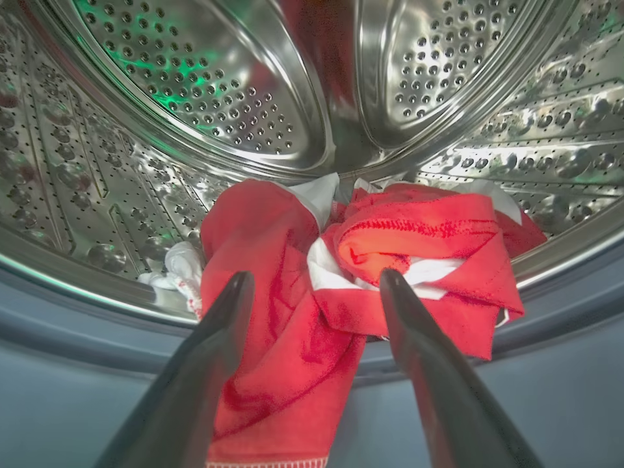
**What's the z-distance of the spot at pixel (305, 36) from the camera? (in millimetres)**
316 mm.

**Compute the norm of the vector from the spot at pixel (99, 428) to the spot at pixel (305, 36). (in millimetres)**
345 mm.

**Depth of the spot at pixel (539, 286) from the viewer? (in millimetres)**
120 mm.

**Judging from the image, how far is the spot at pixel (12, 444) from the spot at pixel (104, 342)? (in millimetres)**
51 mm.

